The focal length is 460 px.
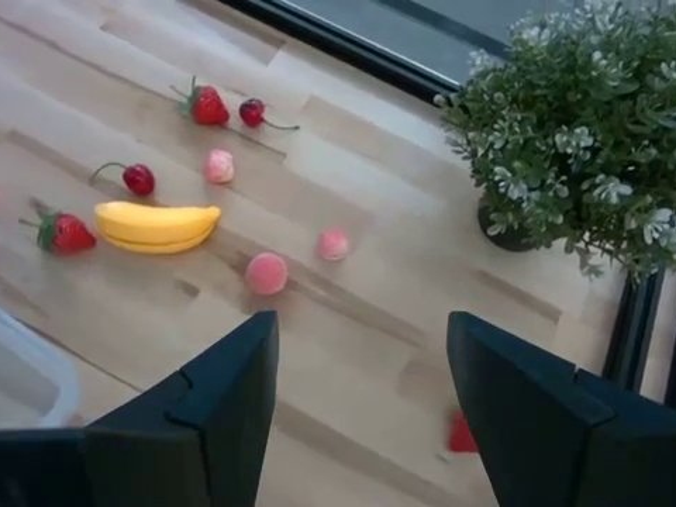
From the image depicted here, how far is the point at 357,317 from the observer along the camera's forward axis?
37.3cm

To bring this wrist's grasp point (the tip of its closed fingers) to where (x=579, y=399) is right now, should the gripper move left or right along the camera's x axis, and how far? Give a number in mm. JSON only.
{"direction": "right", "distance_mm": 26}

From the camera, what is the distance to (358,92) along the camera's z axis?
45.6 cm

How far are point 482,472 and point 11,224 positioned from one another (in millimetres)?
415

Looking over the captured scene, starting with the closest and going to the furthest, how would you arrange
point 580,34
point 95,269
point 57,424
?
point 580,34 < point 57,424 < point 95,269

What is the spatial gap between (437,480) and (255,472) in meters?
0.296

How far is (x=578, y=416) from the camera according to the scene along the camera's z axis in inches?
2.47

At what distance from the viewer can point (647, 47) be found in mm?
236

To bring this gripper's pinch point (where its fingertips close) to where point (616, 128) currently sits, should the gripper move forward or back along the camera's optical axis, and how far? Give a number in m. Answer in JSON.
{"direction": "forward", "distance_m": 0.142}

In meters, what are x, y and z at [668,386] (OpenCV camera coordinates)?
(0.273, 0.110, 0.382)

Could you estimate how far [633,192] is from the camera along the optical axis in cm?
26.4

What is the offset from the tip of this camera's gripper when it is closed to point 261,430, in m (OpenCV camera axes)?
(-0.023, 0.015, -0.023)

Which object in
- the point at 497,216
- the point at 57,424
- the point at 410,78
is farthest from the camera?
the point at 410,78

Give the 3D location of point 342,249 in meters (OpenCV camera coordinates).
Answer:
(0.004, -0.003, 0.375)

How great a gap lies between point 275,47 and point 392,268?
0.256m

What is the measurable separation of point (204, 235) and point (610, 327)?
35.3 centimetres

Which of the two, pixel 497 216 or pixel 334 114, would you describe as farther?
pixel 334 114

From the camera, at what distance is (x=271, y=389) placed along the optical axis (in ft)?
0.308

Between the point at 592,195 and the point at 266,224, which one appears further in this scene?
the point at 266,224

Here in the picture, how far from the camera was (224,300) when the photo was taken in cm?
36.4

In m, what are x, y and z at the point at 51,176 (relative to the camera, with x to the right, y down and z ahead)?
(-0.243, -0.065, 0.383)

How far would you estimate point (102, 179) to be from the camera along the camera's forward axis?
1.272 ft

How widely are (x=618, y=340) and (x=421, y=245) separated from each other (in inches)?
7.21

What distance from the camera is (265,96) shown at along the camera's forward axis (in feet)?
1.444

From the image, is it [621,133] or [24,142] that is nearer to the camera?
[621,133]

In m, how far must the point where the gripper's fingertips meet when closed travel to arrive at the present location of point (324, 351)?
0.258

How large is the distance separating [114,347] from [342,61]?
1.117 feet
